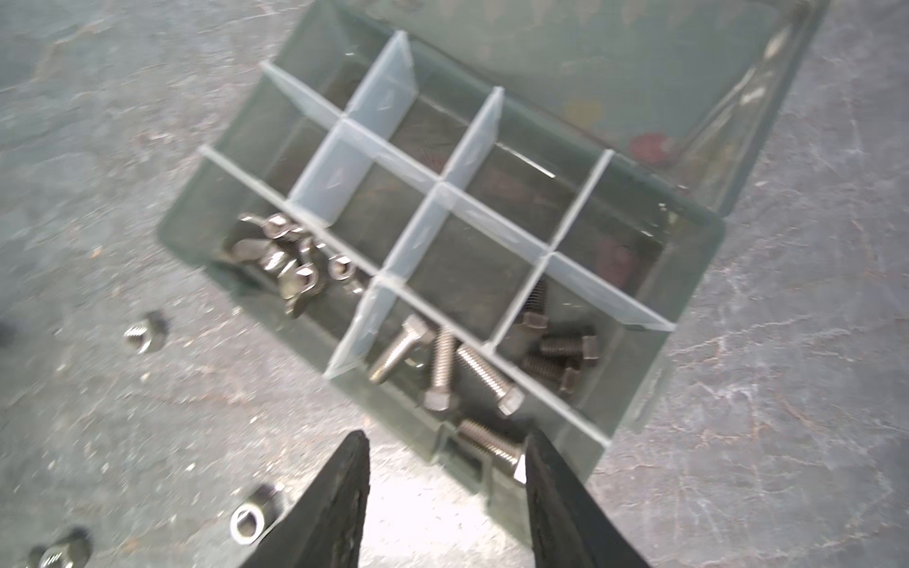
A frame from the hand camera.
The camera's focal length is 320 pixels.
After mirroring the image top-to-bottom, which would appear higher, the silver nuts at (285, 260) or the shiny silver hex-head screw at (487, 440)? the shiny silver hex-head screw
If a cursor that belongs on the shiny silver hex-head screw at (487, 440) sat on the silver nuts at (285, 260) instead, which way would it be off, left or right? left
If the silver nuts at (285, 260) slides right in the image, does the sideways gap between it and the shiny silver hex-head screw at (487, 440) get smaller? yes
